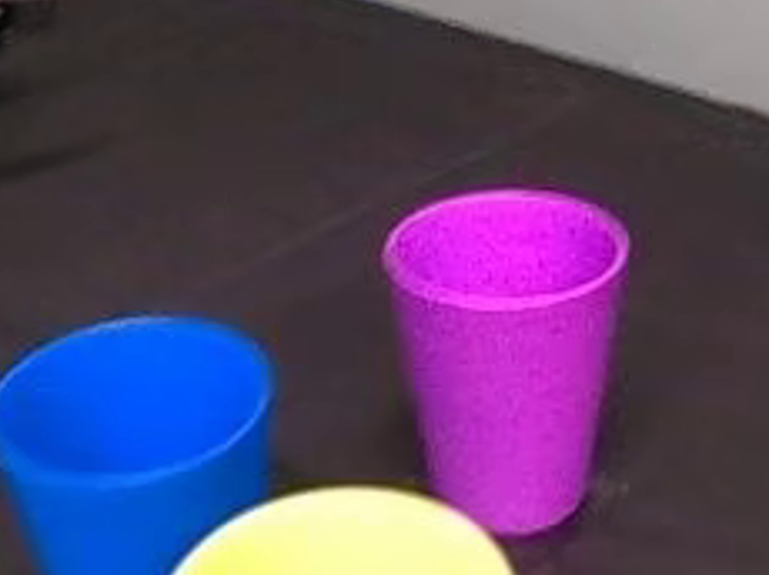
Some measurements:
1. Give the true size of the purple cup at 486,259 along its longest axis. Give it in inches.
3.9 in.
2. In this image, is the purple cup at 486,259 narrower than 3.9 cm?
No.
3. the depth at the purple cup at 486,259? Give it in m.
0.391 m.
